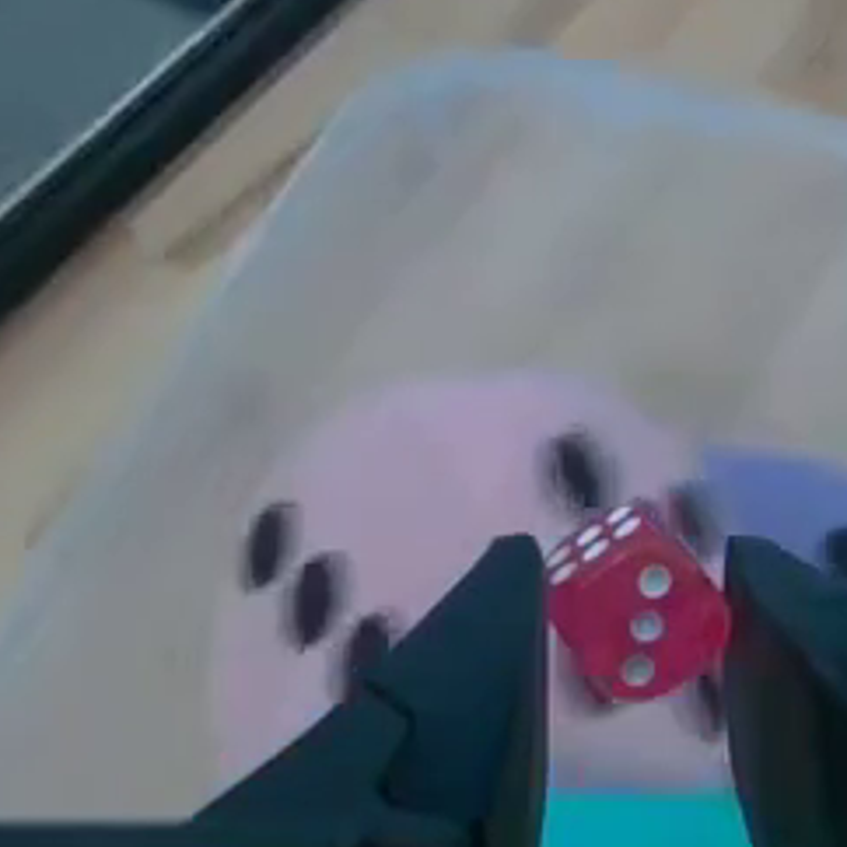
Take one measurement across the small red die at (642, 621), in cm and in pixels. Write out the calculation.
Physical size ~ 1.7 cm
Endpoints: (592, 522), (677, 691)
Size in pixels = sqrt((677 - 592)**2 + (691 - 522)**2) = 189 px
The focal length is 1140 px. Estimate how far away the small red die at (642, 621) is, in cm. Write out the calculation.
Depth = focal length * physical size / size in pixels = 1140 * 1.7 / 189 = 10.3 cm
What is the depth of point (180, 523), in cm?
36.7
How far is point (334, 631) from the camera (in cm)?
19.1
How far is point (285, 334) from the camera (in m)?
0.408
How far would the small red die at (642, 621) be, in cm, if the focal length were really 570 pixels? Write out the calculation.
Depth = focal length * physical size / size in pixels = 570 * 1.7 / 189 = 5.1 cm
